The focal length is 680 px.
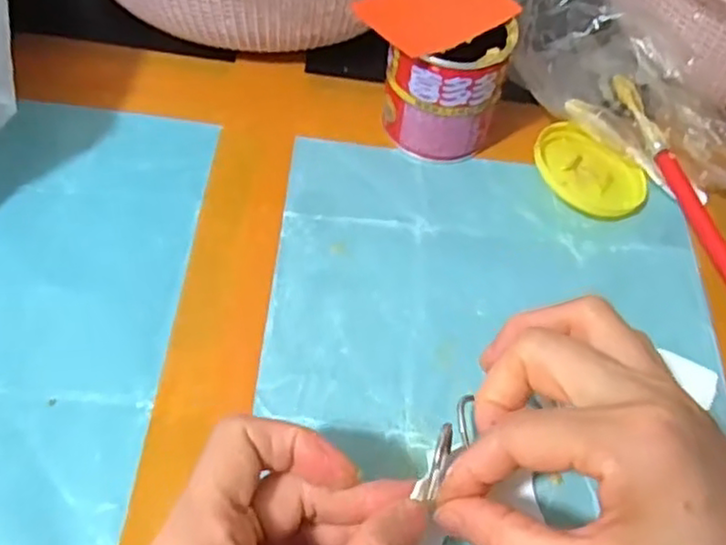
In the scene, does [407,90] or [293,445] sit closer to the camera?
[293,445]

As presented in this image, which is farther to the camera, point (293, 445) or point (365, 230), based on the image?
point (365, 230)

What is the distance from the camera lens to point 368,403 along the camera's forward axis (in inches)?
12.05

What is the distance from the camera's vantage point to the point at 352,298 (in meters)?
0.334

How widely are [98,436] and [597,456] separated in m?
0.201

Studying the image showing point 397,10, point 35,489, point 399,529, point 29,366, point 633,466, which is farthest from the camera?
point 397,10

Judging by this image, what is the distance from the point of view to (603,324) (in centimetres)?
24.2

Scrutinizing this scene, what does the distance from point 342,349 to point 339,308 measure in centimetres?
2.2

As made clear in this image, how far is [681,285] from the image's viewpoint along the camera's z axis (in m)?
0.345

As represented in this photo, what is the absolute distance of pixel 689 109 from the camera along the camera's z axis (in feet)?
1.277

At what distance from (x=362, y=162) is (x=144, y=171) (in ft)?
0.386

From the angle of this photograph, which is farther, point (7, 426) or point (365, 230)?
point (365, 230)

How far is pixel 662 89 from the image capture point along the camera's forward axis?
1.311 ft

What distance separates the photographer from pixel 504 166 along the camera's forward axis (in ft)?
1.299

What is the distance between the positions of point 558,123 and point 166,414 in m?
0.268

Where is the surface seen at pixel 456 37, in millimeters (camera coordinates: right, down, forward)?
(48, -119, 345)

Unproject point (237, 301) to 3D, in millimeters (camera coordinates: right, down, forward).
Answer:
(-60, 14, 330)

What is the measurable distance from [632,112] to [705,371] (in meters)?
0.162

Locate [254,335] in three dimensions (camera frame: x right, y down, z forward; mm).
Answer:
(-50, 29, 320)

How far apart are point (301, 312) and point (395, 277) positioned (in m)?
0.050

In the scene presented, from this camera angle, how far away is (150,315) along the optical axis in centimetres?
32.0

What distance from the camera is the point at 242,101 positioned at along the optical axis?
0.406 m

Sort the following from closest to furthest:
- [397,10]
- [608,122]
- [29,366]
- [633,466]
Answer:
[633,466], [29,366], [397,10], [608,122]
